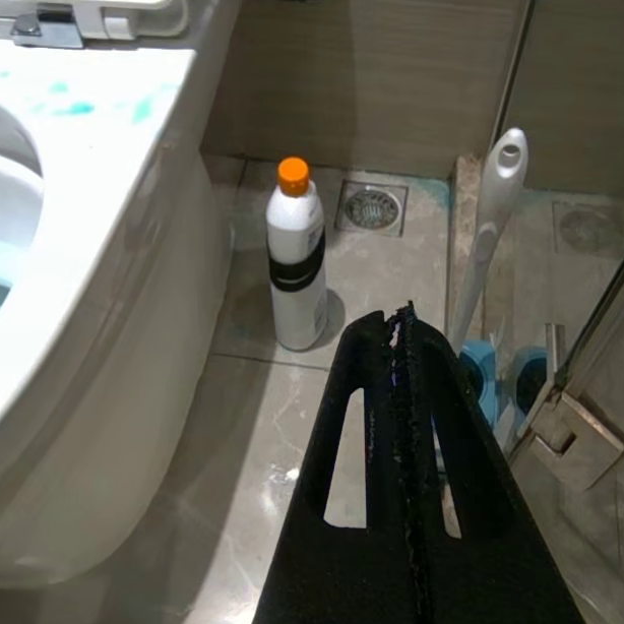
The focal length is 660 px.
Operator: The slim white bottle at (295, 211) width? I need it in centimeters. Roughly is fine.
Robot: about 6 cm
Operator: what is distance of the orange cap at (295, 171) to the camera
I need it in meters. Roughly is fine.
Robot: about 0.66 m
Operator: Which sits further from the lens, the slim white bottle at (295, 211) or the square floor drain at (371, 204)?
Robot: the square floor drain
